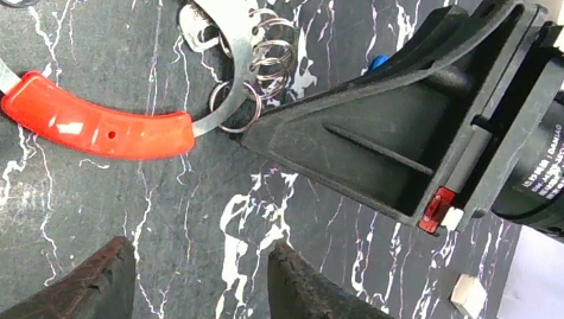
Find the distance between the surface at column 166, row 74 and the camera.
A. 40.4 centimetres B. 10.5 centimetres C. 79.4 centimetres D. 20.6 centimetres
D

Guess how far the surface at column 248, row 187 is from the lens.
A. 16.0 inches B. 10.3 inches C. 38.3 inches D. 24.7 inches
B

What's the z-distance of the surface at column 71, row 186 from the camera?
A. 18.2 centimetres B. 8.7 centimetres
A

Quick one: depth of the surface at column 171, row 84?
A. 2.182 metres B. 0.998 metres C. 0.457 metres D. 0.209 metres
D

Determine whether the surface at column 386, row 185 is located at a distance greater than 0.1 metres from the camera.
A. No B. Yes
B

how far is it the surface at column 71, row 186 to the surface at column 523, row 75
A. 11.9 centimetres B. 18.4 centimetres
B

